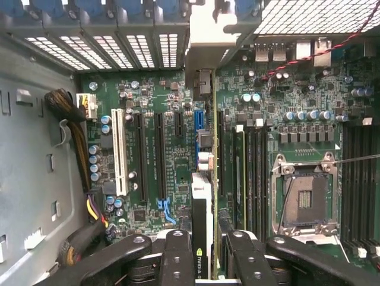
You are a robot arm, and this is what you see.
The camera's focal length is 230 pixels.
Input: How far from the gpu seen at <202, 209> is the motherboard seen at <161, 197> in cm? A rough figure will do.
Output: 12
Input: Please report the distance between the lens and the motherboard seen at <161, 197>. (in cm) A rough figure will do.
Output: 24
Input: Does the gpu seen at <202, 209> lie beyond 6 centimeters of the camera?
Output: yep
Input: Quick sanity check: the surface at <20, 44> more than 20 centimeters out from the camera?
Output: nope
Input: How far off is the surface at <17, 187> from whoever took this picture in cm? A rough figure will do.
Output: 14
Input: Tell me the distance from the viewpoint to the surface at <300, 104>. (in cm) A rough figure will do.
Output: 25
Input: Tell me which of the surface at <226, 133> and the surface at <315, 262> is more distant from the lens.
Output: surface at <226, 133>
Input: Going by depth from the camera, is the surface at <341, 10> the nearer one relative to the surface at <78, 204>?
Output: yep
